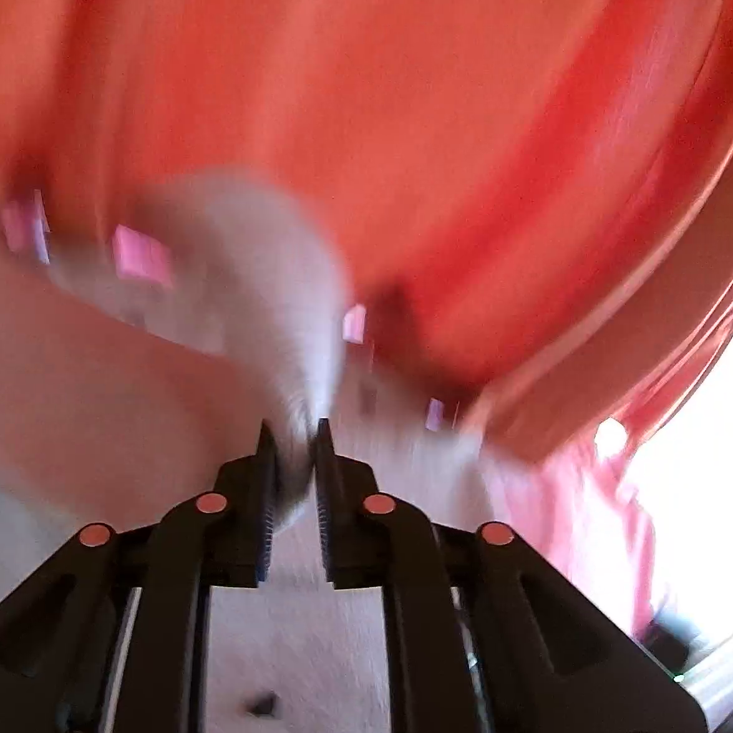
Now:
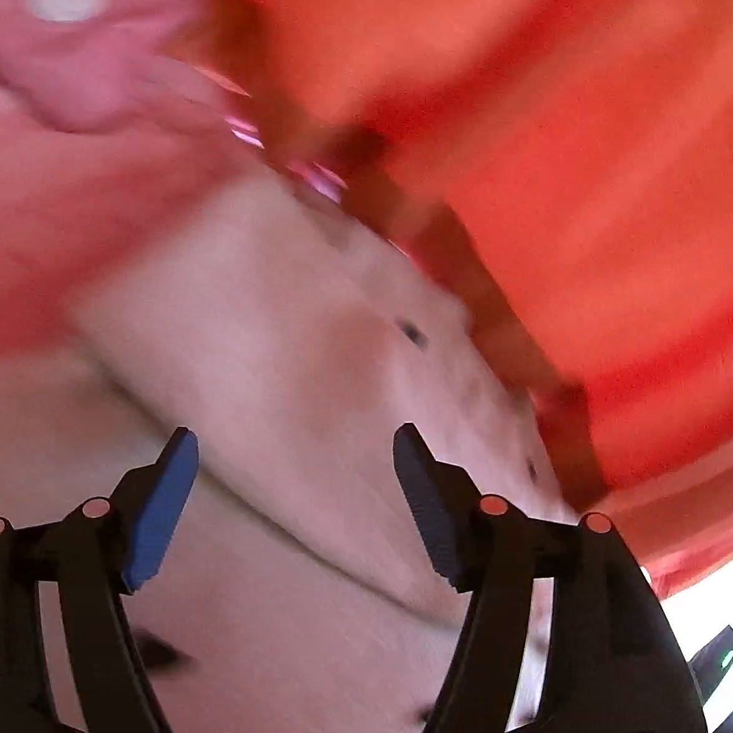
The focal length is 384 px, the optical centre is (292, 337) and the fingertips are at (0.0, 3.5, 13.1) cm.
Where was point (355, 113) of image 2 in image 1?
[8, 152]
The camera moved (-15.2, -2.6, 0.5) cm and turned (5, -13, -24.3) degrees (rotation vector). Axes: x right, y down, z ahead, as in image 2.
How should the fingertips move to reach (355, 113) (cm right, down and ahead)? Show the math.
Same point in image 1: (8, 152)
Lens distortion: too large to triangulate
Depth by eye ~ 25.5 cm
Right of the camera ~ 4.8 cm
Down from the camera ~ -17.1 cm
From the fingertips = (right, down, depth) - fingertips = (4.8, -17.1, 25.5) - (0.0, 3.5, 13.1) = (4.8, -20.6, 12.4) cm
Between the fingers? no
